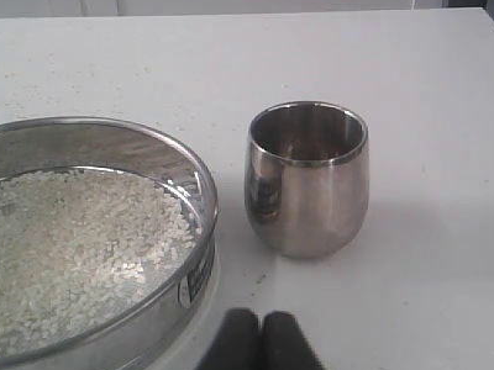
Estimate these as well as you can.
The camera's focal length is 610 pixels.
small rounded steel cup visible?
Yes.

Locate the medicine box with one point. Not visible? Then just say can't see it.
can't see it

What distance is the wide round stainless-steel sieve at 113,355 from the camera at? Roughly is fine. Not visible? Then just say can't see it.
28 centimetres.

